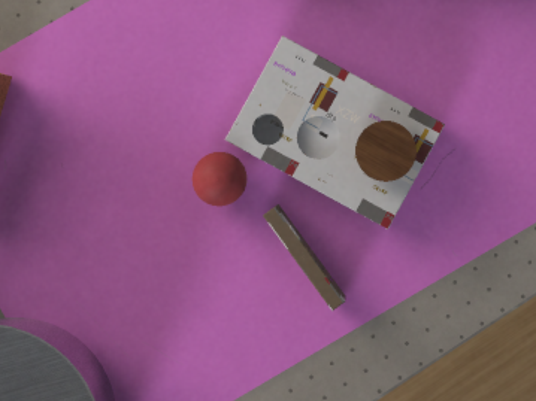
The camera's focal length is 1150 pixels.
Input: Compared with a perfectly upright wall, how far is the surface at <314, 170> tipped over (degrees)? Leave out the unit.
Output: 90
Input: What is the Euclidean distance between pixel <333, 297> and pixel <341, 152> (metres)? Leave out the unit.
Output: 0.088
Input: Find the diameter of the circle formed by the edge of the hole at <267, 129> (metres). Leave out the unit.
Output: 0.019
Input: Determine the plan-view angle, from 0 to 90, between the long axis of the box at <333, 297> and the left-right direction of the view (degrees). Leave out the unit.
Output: 54
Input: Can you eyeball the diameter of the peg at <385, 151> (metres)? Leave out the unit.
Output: 0.037
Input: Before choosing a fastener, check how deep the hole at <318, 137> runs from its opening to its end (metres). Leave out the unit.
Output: 0.005
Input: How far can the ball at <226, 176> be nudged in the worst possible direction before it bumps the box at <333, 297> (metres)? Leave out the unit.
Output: 0.018
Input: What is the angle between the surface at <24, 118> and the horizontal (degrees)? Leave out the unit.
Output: 0
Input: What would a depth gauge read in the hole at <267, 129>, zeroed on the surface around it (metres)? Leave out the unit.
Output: 0.017
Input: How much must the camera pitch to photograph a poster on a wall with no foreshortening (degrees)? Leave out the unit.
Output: 85
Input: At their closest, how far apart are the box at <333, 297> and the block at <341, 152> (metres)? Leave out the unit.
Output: 0.020
